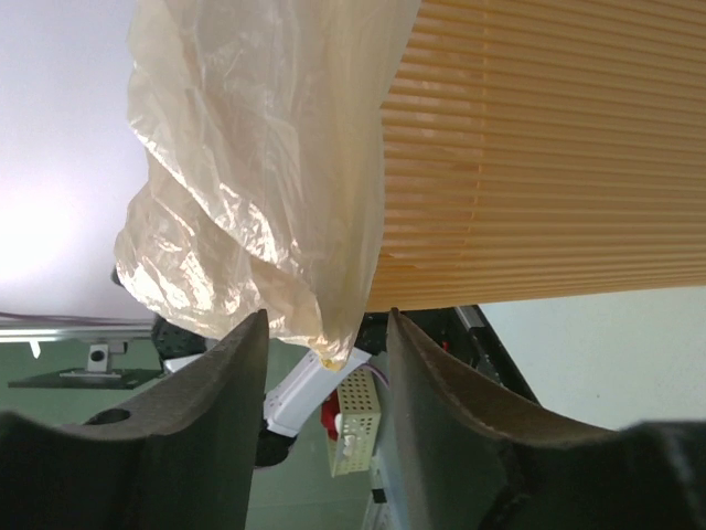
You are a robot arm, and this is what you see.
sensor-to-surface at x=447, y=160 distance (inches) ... 6.0
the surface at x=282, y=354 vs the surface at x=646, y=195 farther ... surface at x=282, y=354
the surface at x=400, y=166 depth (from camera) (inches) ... 5.9
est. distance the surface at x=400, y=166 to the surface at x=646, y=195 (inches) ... 3.8
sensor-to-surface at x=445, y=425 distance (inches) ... 2.7
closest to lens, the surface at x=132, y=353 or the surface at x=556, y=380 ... surface at x=556, y=380
